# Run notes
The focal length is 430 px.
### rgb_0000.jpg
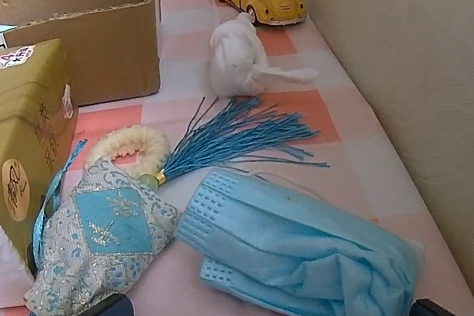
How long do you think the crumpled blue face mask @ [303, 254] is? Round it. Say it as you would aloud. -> eight centimetres
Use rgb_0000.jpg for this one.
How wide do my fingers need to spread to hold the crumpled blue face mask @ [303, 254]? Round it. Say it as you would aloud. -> four centimetres
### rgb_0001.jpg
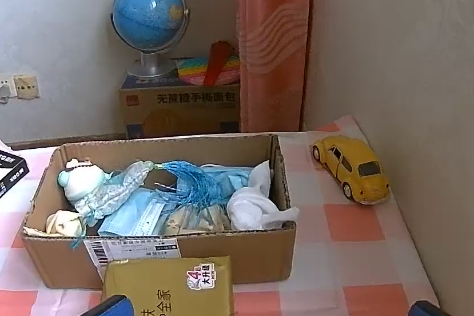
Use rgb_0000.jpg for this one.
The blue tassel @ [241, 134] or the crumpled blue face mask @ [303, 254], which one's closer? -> the crumpled blue face mask
